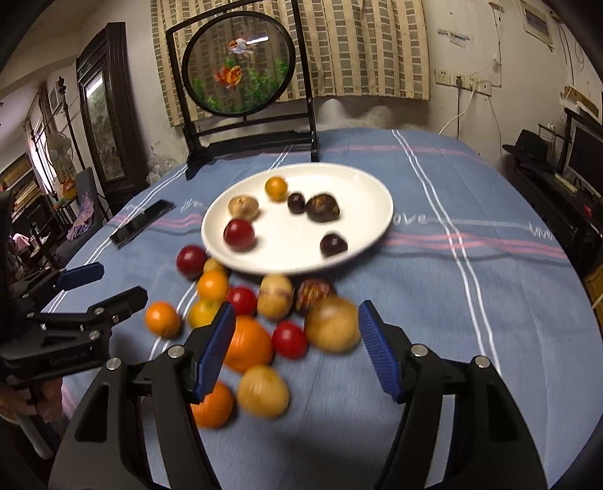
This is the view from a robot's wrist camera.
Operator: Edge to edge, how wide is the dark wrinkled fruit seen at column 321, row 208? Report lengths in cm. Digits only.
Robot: 4.2
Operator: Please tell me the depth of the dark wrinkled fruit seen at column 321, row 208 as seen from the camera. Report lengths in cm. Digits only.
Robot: 29.1
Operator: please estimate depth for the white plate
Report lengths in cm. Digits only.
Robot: 28.8
